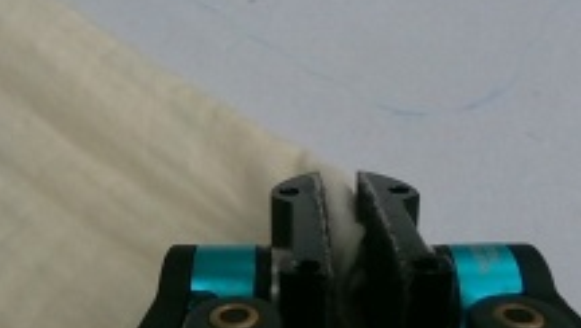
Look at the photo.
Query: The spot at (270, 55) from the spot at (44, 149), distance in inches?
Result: around 3 inches
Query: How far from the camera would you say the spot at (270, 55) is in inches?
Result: around 6 inches
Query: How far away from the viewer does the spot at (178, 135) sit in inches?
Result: around 5 inches
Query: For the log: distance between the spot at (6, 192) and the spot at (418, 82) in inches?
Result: around 4 inches
